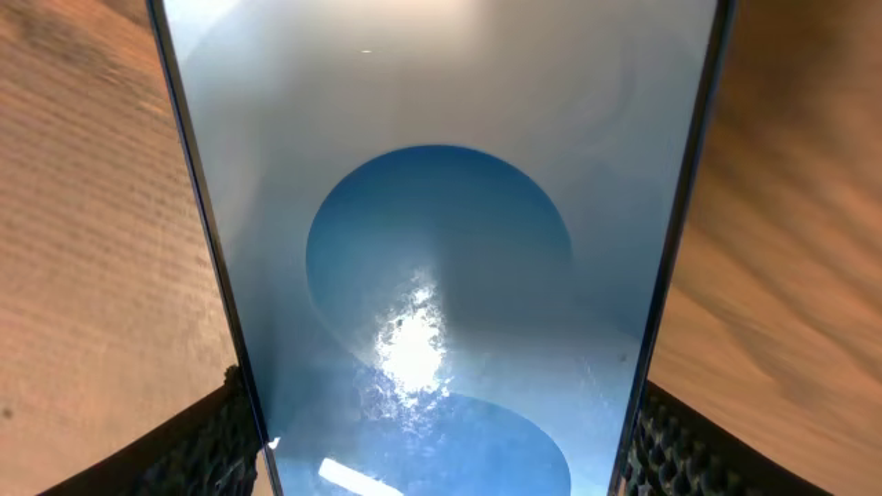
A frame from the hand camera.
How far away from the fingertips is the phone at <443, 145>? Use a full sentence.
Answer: Distance from the claw tips to the phone at <443, 145> is estimated at 0.057 meters.
